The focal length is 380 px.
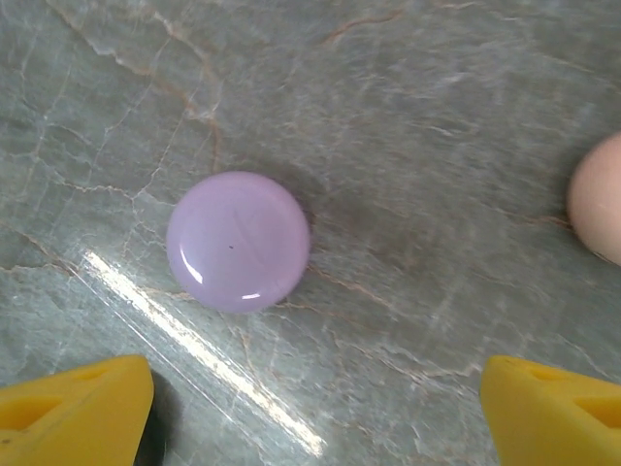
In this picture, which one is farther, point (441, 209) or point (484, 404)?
point (441, 209)

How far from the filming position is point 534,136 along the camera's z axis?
138 millimetres

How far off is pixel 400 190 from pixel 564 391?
8.6 cm

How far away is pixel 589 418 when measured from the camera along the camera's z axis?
62 millimetres

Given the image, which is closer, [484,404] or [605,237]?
[484,404]

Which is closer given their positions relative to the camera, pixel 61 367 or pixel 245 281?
pixel 245 281

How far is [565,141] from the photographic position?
0.138 meters

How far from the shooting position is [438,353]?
0.148 meters

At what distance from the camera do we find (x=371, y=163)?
14.1cm

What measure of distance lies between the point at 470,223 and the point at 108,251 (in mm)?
139

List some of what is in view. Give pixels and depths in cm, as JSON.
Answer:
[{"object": "glossy lilac round case", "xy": [239, 241], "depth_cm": 12.5}, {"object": "pale pink round case", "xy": [597, 199], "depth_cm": 12.4}]

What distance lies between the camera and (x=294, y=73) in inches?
5.44

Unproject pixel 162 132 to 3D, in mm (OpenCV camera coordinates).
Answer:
(-57, -37, 142)

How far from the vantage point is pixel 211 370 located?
151mm

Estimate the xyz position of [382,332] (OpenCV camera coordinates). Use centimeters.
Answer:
(2.7, 4.0, 14.7)

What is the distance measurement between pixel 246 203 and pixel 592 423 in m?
0.101

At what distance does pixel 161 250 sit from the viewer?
5.76 inches
